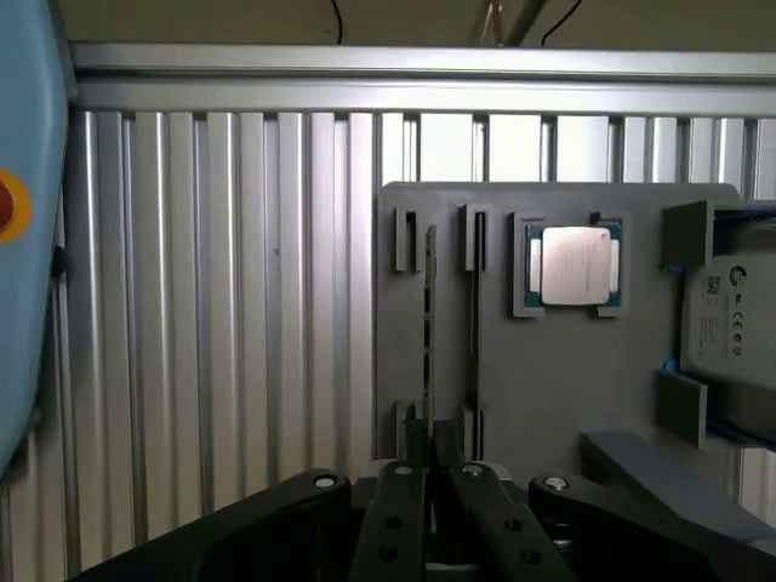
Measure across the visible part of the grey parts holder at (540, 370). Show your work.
Actual size ≈ 17.1 cm
Edges: (377, 333), (673, 333)
Size in the image = 673 − 377 = 296 px
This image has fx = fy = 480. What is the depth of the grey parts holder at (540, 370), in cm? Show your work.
Distance from the camera = focal length × actual size ÷ size in the image = 480 × 17.1 ÷ 296 = 27.7 cm
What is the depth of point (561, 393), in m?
0.275
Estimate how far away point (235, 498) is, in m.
0.280
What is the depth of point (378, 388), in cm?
27.7
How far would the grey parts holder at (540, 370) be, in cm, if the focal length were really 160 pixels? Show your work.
Distance from the camera = focal length × actual size ÷ size in the image = 160 × 17.1 ÷ 296 = 9.2 cm
